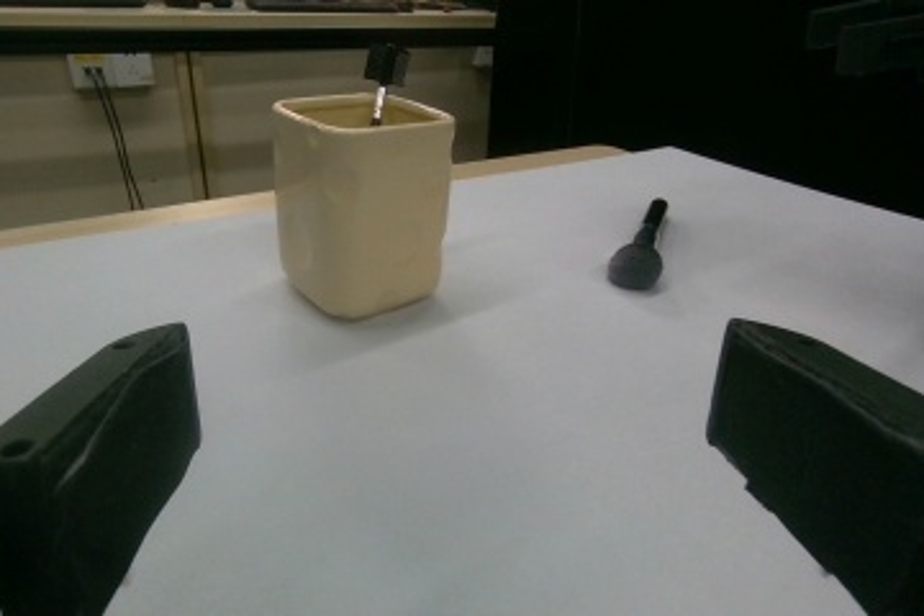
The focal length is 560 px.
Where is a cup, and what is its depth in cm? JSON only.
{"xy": [365, 204], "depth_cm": 27.9}
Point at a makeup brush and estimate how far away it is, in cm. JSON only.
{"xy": [640, 252], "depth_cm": 36.5}
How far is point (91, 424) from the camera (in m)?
0.065
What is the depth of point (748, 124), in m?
1.074
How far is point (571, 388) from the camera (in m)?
0.277
